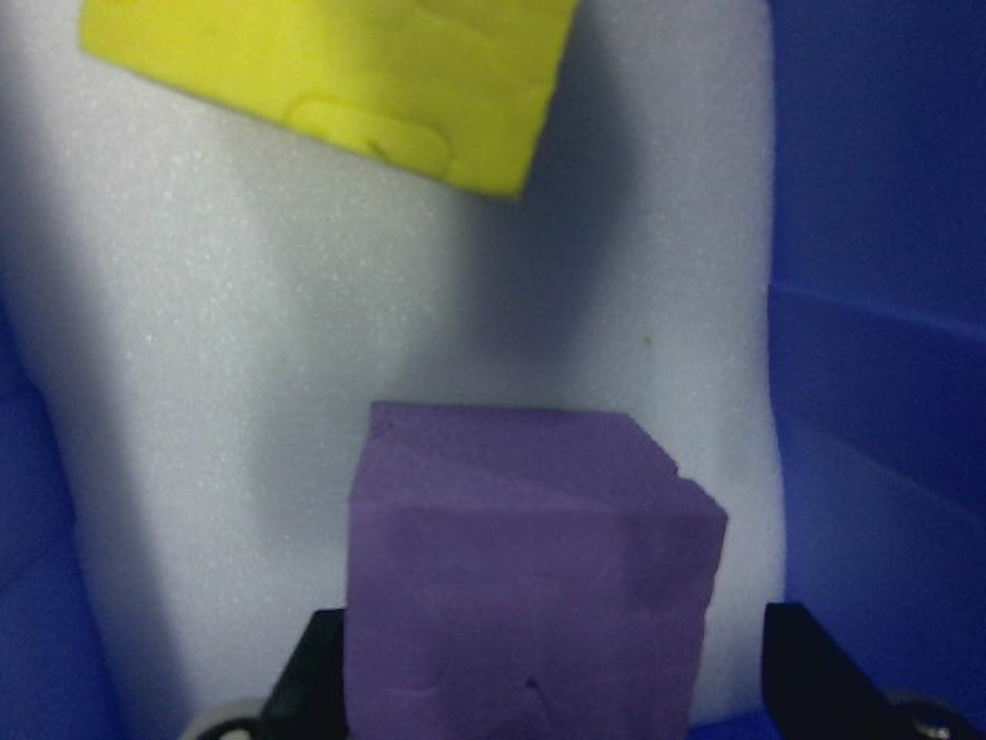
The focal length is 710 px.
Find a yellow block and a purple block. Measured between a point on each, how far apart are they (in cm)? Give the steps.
Yellow block: pixel (436, 88), depth ≈ 10.4 cm
Purple block: pixel (535, 551), depth ≈ 11.2 cm
Gap in the image plane ≈ 7.1 cm
Depth gap = 11.2 - 10.4 = 0.8 cm
Straight-line distance = sqrt(gap in the image plane^2 + depth gap^2) = sqrt(7.1^2 + 0.8^2) = 7.1 cm
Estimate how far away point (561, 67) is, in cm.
15.7
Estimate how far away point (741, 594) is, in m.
0.194
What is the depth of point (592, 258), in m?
0.168
